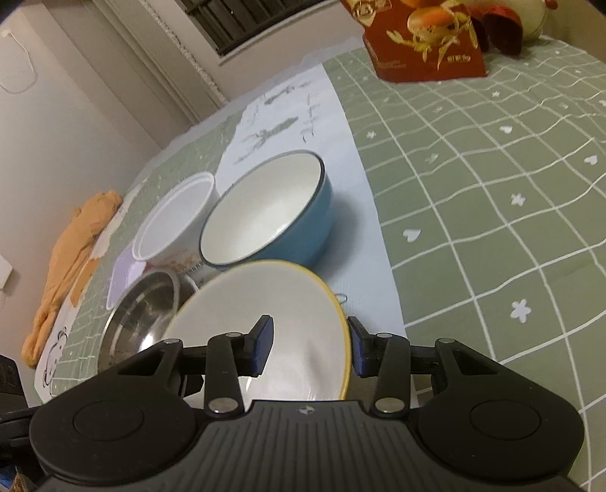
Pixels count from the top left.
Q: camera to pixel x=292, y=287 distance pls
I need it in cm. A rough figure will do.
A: About 16 centimeters.
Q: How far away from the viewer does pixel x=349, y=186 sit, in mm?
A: It's roughly 299 millimeters from the lens.
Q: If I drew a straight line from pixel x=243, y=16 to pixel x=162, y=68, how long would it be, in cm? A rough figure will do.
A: Straight line: 76 centimeters.
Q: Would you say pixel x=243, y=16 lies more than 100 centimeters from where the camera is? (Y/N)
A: Y.
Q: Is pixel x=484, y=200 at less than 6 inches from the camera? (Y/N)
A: N.
